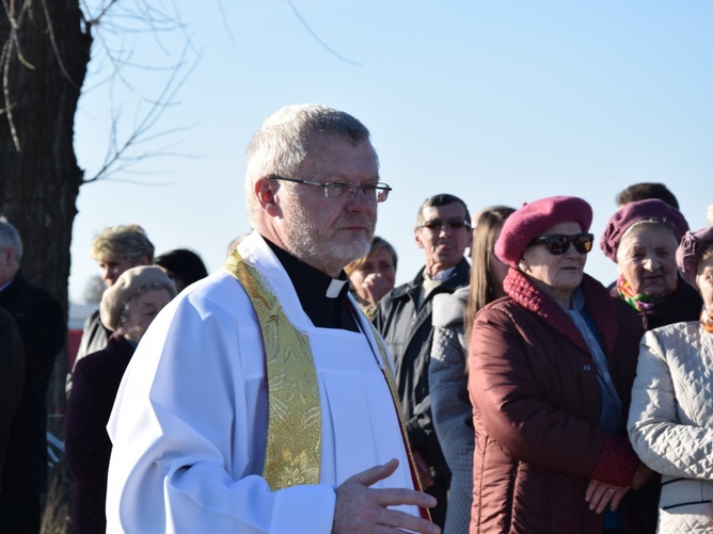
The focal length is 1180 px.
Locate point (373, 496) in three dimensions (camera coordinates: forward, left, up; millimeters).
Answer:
(2689, -38, -524)

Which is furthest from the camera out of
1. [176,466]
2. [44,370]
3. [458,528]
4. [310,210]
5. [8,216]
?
[8,216]

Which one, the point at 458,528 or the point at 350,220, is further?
the point at 458,528

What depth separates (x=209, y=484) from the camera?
2.63 metres

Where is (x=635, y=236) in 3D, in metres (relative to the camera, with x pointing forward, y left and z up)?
(5.33, -1.27, 0.14)

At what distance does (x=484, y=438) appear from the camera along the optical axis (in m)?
4.74

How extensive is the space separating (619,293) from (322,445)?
277 centimetres

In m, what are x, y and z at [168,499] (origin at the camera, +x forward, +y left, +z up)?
(2.64, 0.42, -0.52)

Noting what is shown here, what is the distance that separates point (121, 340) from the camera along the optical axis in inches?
217

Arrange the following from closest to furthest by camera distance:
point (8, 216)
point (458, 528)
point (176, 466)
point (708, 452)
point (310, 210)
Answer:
point (176, 466), point (310, 210), point (708, 452), point (458, 528), point (8, 216)

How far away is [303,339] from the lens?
10.2ft

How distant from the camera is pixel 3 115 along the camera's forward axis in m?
9.06

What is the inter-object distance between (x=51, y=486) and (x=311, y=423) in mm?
6490

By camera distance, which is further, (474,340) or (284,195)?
(474,340)

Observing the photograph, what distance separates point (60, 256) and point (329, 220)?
21.4 feet

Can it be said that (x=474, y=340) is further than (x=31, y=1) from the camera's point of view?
No

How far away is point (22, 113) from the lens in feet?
29.8

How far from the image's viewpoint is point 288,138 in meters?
3.17

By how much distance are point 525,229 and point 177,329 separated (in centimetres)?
239

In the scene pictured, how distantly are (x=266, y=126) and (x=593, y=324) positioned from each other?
2.15 metres

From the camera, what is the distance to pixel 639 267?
5.28m

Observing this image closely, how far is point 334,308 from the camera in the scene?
3344mm

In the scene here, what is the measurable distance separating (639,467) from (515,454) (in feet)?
1.58
